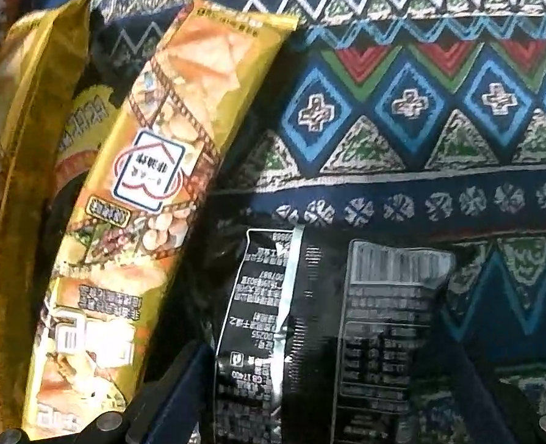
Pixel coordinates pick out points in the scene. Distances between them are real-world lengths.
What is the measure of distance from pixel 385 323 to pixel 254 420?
0.152 ft

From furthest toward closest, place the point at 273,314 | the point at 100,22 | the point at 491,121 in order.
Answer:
the point at 100,22, the point at 491,121, the point at 273,314

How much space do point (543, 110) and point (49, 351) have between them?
0.201m

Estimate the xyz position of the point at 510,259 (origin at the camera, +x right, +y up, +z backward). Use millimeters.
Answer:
(84, -12, -114)

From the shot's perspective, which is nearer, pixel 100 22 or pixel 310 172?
pixel 310 172

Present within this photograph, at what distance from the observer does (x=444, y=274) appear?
95 millimetres

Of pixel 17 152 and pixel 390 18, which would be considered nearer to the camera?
pixel 17 152

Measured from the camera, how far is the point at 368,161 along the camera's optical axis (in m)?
0.135

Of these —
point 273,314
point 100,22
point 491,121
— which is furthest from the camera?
point 100,22

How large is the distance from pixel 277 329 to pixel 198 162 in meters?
0.057

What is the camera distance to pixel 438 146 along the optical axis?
0.129 m

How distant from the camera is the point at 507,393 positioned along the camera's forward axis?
0.231 feet

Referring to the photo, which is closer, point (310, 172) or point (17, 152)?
point (17, 152)

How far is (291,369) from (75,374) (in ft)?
0.235

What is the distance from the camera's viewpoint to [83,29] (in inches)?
4.51

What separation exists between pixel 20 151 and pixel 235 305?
3.61 inches

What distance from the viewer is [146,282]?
11.1cm

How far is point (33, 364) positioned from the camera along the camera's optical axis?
0.104m

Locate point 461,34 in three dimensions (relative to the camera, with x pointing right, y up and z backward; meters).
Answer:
(0.076, 0.082, -0.131)

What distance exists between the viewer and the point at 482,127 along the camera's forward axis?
0.406 ft

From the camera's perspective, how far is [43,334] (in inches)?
4.11

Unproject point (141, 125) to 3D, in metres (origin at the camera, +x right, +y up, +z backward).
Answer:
(-0.044, 0.032, -0.117)

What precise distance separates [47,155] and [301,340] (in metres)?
0.112
